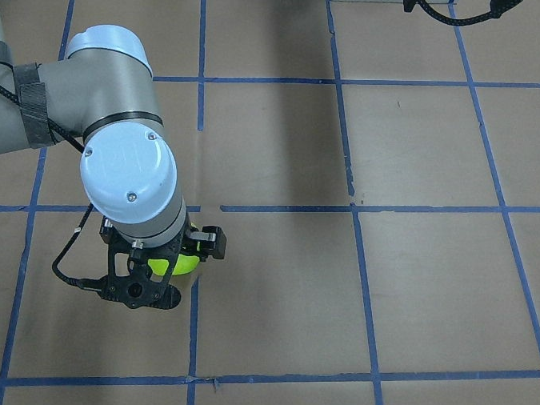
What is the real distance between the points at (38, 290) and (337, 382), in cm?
42.9
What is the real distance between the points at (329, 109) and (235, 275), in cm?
32.7
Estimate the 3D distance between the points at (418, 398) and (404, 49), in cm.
58.5
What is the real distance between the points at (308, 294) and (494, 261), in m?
0.29
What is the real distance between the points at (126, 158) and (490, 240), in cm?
63.5
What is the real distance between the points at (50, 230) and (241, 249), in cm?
28.5
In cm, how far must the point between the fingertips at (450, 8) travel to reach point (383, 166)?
37.0
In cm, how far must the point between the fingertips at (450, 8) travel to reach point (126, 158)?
37.0
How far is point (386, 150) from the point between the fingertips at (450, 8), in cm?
37.4
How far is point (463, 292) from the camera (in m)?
0.81
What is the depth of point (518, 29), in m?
1.06
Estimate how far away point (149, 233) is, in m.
0.53
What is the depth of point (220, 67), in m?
0.98
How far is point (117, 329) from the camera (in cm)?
76.3
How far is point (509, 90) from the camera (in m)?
0.99
